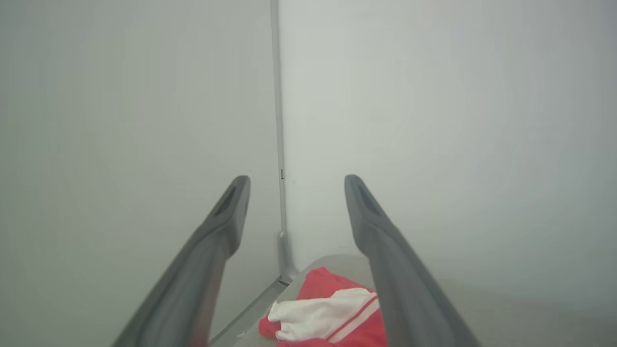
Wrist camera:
What is the true 3D distance from the spot at pixel 94,59 to the spot at pixel 466,102, in inches?
=> 28.3 inches.
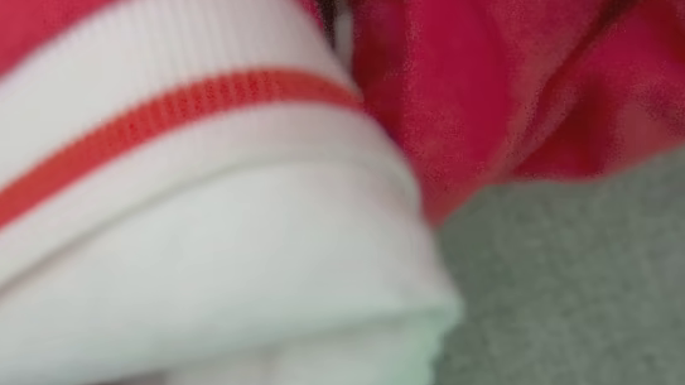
What is the true 3D distance from the spot at pixel 683,181 to the spot at pixel 565,307, in inches?
=> 0.9 inches.
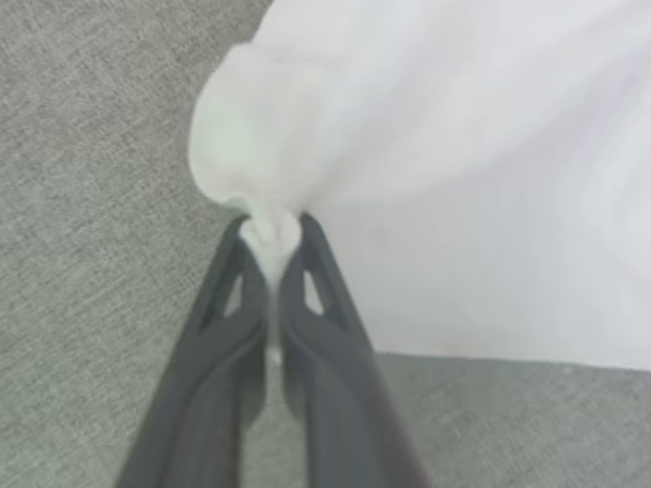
What is the true 3D distance from the spot at pixel 533,33 to the spot at pixel 146,291, in inches?
=> 4.3 inches.
